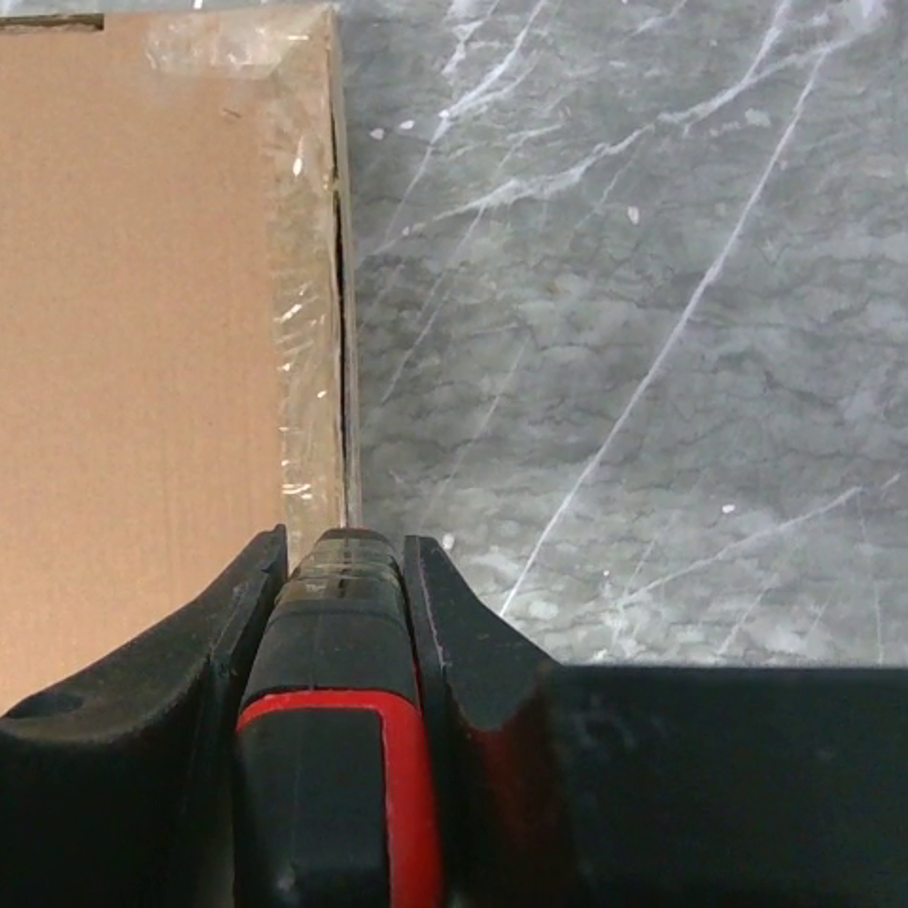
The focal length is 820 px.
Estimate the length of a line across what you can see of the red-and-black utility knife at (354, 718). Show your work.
True size ≈ 1.7 cm
Edges: (239, 718), (422, 718)
Size in the image = 422 - 239 = 183 px
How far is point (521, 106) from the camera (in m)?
0.28
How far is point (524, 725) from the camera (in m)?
0.04
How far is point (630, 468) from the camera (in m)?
0.29
